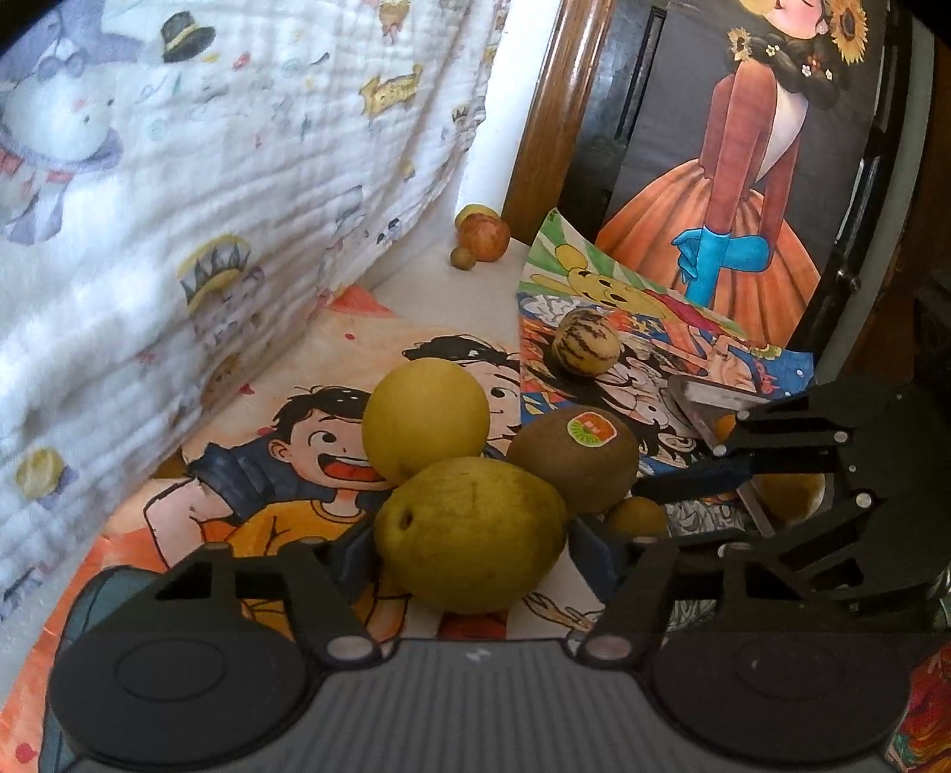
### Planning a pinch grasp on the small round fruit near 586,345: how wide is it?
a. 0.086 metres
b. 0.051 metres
b

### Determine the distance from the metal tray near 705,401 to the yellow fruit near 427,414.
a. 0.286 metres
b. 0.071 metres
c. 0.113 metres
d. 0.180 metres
a

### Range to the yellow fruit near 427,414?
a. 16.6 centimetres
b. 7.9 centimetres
a

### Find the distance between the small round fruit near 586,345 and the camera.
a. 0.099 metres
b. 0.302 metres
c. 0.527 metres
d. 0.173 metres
b

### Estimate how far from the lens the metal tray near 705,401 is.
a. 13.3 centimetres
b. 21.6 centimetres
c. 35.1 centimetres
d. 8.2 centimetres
c

